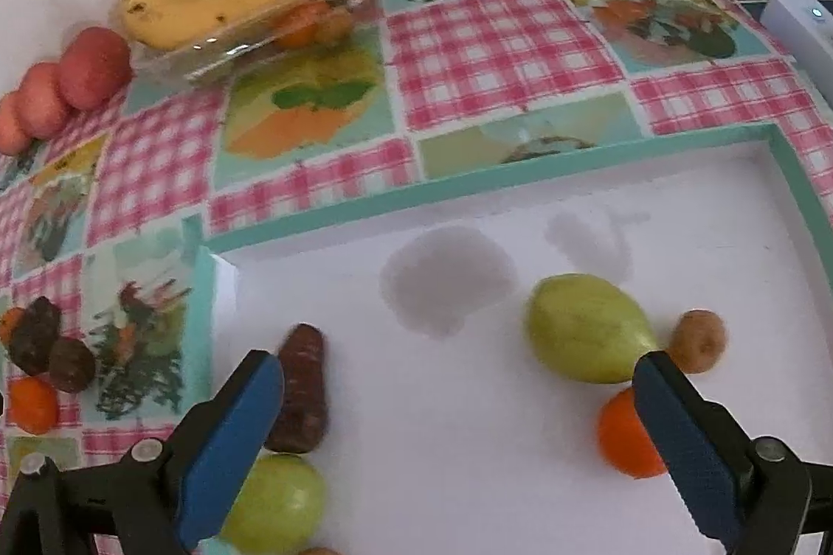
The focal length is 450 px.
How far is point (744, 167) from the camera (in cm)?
20.0
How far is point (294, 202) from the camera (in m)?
0.227
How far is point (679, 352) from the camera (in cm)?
15.5
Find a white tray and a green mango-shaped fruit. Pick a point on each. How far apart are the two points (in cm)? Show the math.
White tray: at (499, 553), depth ≈ 14.7 cm
Green mango-shaped fruit: at (586, 330), depth ≈ 14.8 cm
Gap across the image ≈ 9.8 cm
Depth gap = 14.8 - 14.7 = 0.1 cm
Straight-line distance = sqrt(gap across the image^2 + depth gap^2) = sqrt(9.8^2 + 0.1^2) = 9.8 cm
